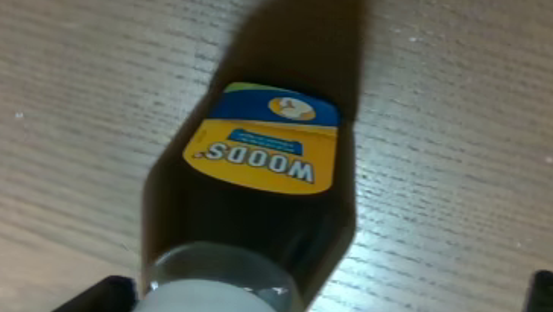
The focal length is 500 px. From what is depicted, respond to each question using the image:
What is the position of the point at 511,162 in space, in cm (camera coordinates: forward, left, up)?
(16.6, -8.2, -0.2)

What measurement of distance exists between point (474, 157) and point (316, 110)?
0.208ft

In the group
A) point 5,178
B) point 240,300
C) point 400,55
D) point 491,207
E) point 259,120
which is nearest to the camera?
point 240,300

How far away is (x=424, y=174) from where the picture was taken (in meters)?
0.173

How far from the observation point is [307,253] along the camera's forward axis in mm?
102

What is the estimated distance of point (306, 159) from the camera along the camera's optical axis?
0.389 ft

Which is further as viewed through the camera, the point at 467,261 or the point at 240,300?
the point at 467,261

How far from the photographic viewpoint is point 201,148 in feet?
0.383

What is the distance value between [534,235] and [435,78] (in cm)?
7.5

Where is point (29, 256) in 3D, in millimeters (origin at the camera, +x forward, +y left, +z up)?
(216, 102, -41)

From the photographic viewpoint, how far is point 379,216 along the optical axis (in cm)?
18.4

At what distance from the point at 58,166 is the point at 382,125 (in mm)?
121

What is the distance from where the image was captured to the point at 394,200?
0.180 meters

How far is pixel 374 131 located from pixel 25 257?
155 millimetres

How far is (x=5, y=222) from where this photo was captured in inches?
8.24

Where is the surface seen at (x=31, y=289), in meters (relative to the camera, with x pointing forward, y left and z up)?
(0.226, 0.105, -0.057)

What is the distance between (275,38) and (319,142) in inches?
1.80

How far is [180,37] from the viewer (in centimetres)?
16.1

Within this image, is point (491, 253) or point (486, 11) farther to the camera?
point (491, 253)

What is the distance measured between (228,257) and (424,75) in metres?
0.096

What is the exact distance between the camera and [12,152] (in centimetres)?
19.2

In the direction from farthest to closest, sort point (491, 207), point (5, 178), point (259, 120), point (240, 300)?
point (5, 178)
point (491, 207)
point (259, 120)
point (240, 300)
